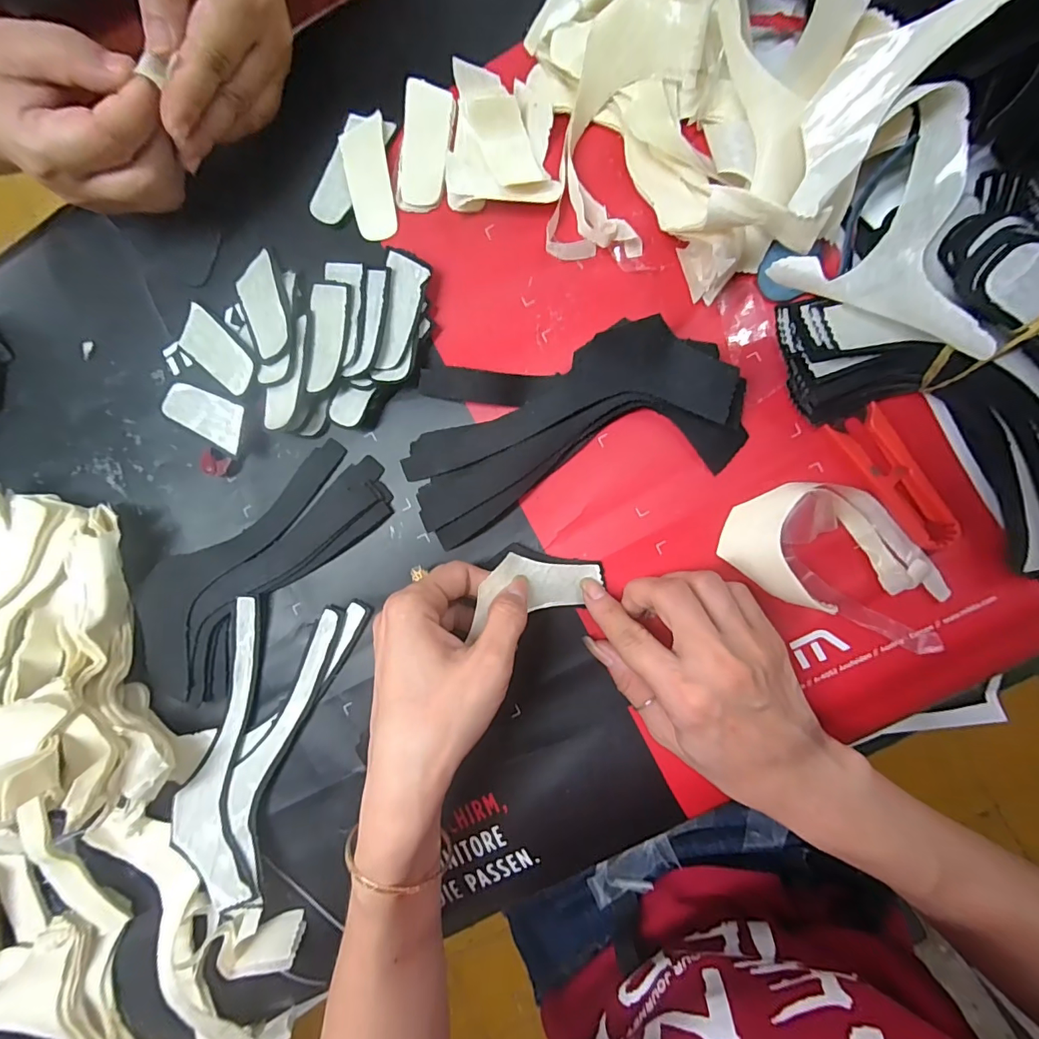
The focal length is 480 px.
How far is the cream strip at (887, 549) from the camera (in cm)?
25.5
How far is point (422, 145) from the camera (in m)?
0.279
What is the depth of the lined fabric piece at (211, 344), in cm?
29.9
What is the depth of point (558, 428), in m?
0.259
